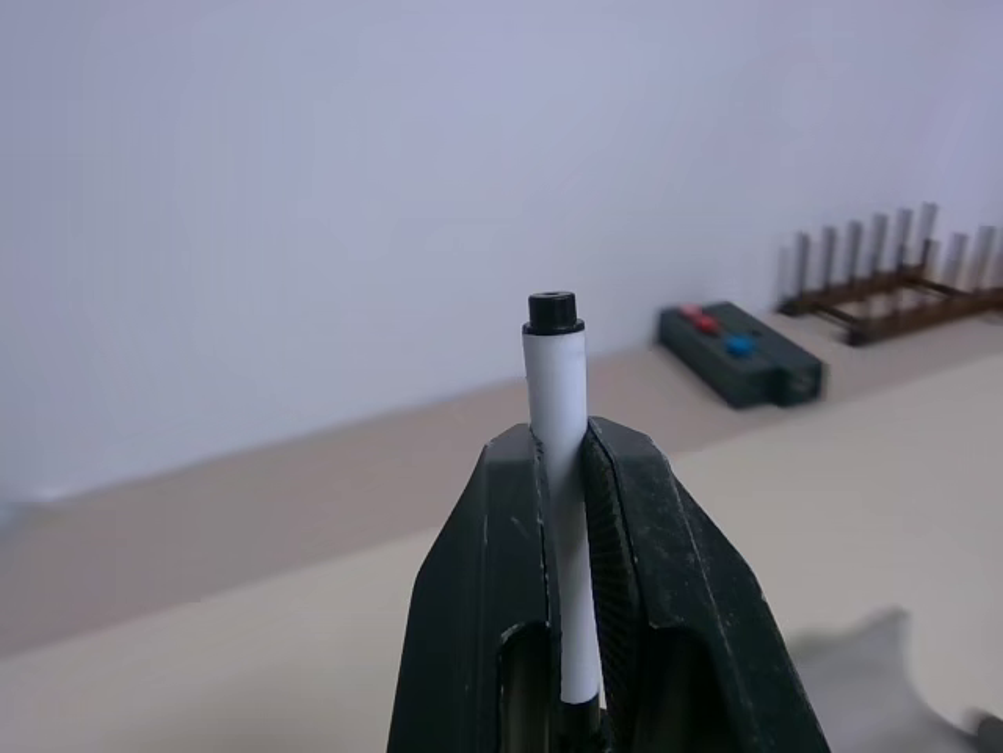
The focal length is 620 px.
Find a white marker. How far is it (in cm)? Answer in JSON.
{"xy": [555, 330], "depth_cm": 9.0}
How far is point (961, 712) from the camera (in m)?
0.287
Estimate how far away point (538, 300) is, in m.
0.092
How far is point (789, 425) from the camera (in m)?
0.524
